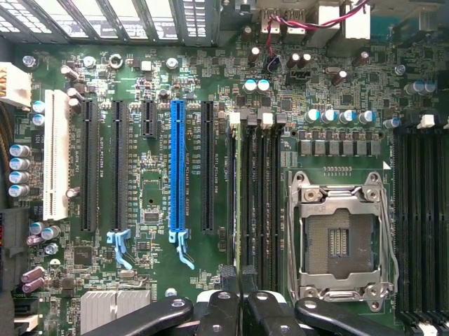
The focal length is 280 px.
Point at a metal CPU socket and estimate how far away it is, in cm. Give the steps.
Position in the image: (341, 241)
Edge pixels: (341, 301), (342, 185)
Apparent size = √((342 - 341)² + (301 - 185)²) = 116 px
True size ≈ 8.3 cm
Distance = focal length × true size / apparent size = 280 × 8.3 / 116 = 20.0 cm
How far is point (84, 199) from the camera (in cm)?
18.6
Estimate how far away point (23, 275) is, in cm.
17.9
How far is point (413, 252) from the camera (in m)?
0.202
